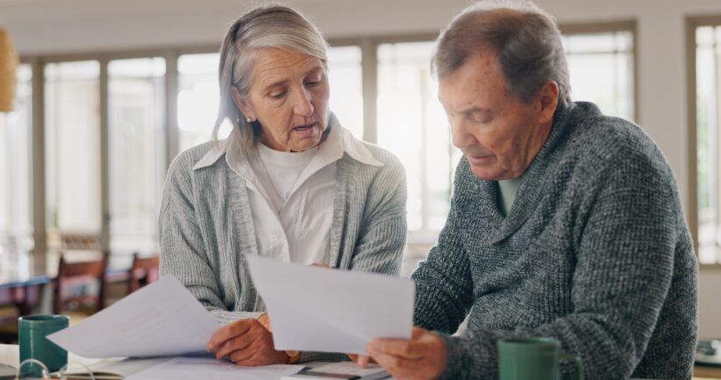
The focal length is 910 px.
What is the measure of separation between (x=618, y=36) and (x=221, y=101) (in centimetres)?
499

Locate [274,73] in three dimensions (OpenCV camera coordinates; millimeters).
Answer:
(-185, -249, 1937)

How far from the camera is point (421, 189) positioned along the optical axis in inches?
275

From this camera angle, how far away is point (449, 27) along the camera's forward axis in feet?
5.10

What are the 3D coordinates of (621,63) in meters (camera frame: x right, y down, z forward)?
(1.87, -0.91, 6.50)

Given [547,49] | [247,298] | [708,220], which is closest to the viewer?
[547,49]

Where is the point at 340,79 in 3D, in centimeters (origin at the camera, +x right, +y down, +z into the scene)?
(-16, -87, 712)

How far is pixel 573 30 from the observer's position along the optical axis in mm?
6500

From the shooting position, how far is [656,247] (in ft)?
4.51

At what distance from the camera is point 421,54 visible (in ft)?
22.8

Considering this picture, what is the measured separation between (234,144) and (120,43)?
5.89m

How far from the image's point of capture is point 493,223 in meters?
1.66

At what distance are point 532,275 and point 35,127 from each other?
7.13 meters

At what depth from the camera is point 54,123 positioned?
789 centimetres

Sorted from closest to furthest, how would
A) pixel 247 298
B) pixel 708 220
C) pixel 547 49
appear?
pixel 547 49, pixel 247 298, pixel 708 220

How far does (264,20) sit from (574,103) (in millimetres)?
714

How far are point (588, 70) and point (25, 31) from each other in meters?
4.77

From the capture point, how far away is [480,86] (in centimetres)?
150

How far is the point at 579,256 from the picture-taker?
4.75 feet

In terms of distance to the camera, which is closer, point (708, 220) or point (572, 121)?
point (572, 121)

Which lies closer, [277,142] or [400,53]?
[277,142]

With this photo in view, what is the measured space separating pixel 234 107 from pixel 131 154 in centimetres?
585

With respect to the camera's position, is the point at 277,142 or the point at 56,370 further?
the point at 277,142
